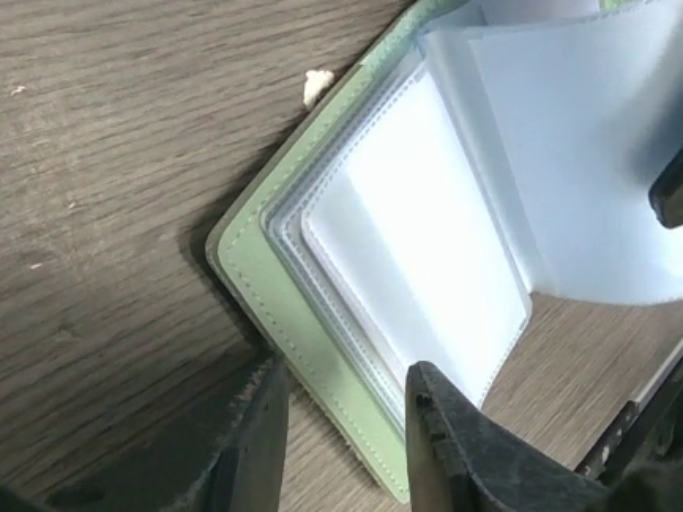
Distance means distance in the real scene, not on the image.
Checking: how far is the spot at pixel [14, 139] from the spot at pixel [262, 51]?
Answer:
about 5 cm
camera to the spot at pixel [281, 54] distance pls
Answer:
about 14 cm
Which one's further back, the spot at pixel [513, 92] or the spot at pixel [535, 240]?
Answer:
the spot at pixel [535, 240]
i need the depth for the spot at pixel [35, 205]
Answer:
about 11 cm
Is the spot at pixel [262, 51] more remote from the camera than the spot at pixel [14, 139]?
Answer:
yep
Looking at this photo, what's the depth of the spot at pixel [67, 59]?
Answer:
about 11 cm
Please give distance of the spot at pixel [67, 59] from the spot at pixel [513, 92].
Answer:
about 10 cm
